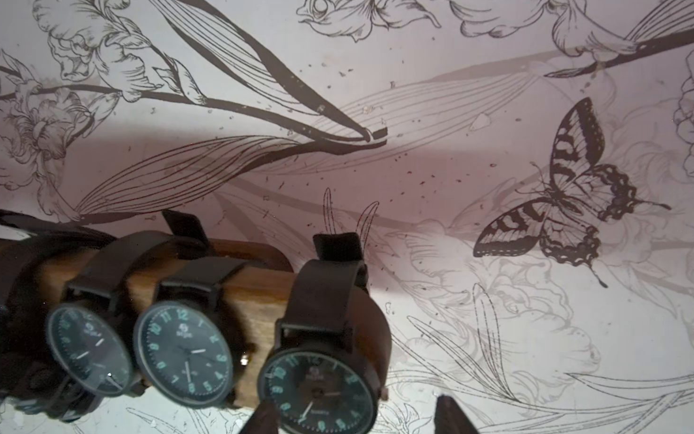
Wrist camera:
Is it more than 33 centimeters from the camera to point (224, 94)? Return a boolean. false
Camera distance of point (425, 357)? approximately 18.0 centimeters
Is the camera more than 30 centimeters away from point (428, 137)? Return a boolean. false
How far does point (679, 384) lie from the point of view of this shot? approximately 15.0 centimeters
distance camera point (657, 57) approximately 15.5 centimeters
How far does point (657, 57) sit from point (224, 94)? approximately 23.7 centimeters
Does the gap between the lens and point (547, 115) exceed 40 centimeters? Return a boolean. false
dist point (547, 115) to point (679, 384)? approximately 14.2 centimeters
